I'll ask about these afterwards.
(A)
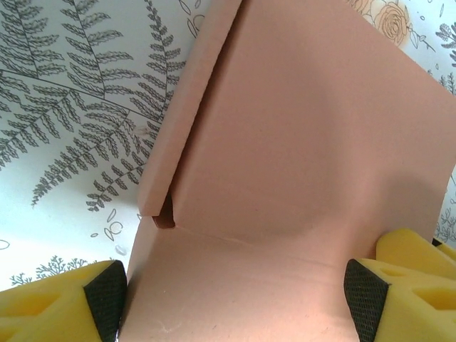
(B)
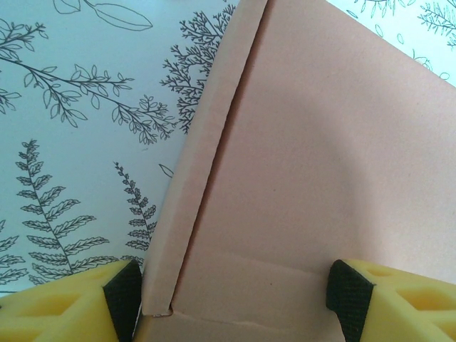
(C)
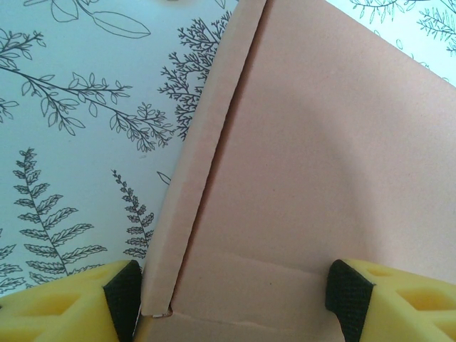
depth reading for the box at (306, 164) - 10.0 cm
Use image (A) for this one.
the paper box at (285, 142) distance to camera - 10.5 cm
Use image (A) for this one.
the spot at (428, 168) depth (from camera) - 13.7 cm
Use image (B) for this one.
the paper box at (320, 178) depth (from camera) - 9.8 cm
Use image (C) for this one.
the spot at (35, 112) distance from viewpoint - 9.5 cm
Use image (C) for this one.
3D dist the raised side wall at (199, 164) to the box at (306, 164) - 4.0 cm
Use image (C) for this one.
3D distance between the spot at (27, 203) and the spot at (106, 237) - 2.8 cm
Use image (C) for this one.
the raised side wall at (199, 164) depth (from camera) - 8.4 cm
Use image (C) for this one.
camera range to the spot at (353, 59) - 11.0 cm
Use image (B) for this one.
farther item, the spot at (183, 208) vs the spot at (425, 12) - the spot at (425, 12)
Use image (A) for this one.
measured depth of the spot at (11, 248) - 11.7 cm
